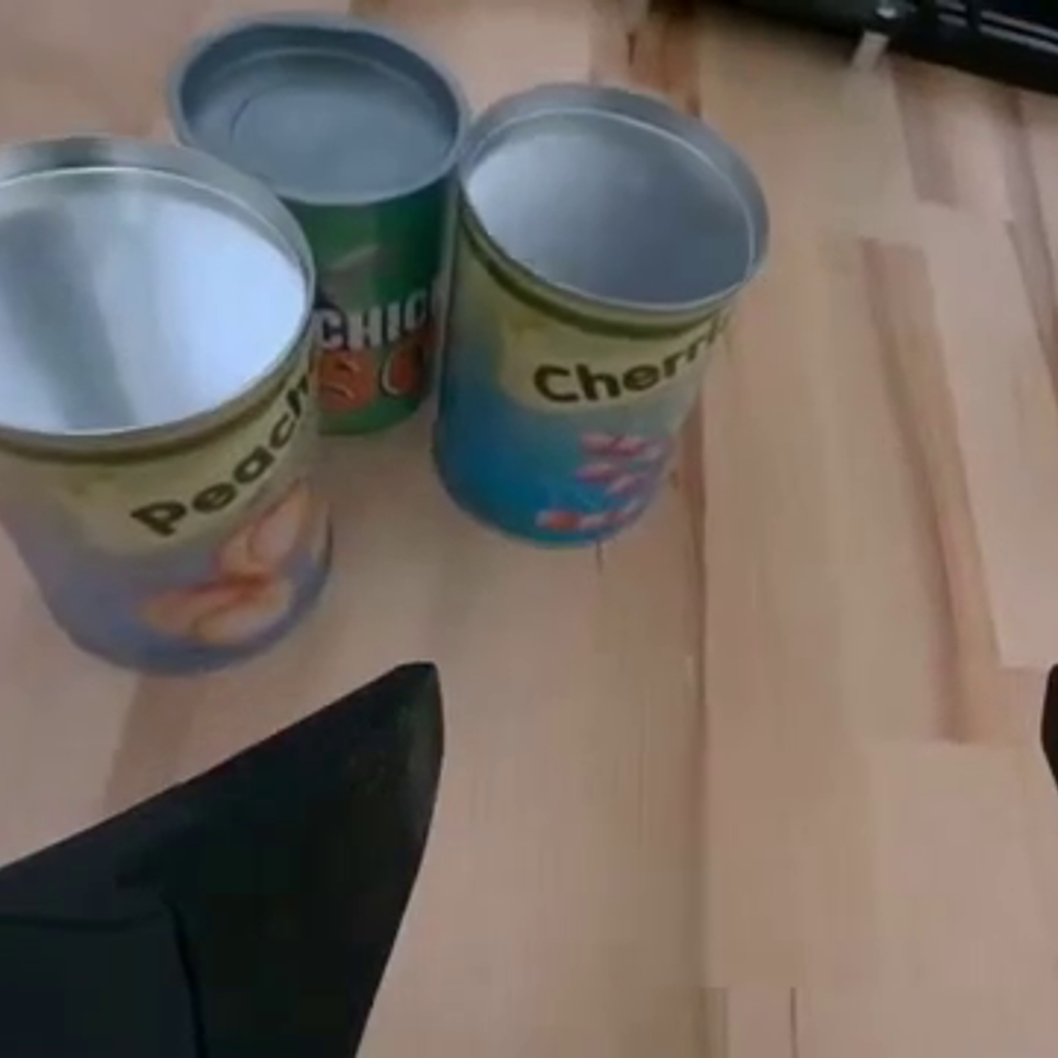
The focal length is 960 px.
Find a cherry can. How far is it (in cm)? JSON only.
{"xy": [592, 307], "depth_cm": 19.0}
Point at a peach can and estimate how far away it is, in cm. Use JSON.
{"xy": [104, 415], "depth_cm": 14.9}
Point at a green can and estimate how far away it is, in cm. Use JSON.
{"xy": [327, 160], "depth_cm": 21.2}
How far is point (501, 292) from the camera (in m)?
0.196
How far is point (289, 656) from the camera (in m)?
0.235
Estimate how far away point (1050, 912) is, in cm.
25.4
